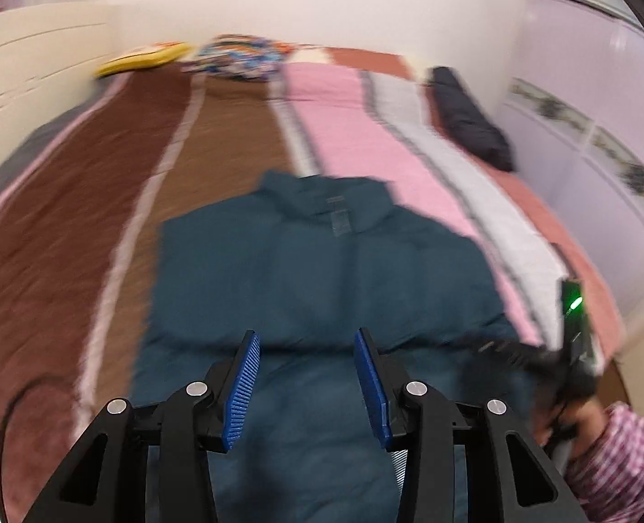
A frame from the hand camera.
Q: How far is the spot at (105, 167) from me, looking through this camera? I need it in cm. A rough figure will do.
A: 43 centimeters
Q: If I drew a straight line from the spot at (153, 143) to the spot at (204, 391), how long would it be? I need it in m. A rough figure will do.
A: 0.67 meters
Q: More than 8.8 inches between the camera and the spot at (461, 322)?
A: yes
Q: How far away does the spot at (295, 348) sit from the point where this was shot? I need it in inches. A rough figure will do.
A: 10 inches
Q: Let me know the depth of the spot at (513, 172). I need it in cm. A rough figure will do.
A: 103 centimeters
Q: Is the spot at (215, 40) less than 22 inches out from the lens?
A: no
